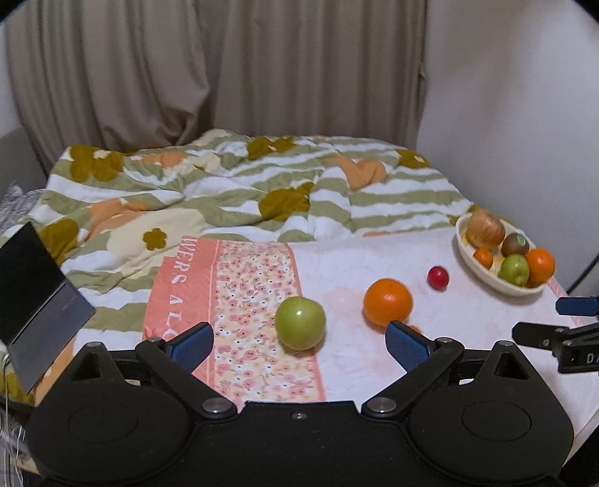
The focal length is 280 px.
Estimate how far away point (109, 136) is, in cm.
102.0
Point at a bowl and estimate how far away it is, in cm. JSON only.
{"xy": [483, 272], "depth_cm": 34.7}
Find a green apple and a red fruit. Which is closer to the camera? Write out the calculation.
Green apple: pixel (300, 322), depth ≈ 26.9 cm
Red fruit: pixel (437, 277), depth ≈ 35.2 cm
Compare the depths: 26.9 < 35.2
Closer: green apple
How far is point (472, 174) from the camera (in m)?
1.02
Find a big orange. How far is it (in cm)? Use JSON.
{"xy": [388, 302], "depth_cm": 29.4}
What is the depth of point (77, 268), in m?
0.59
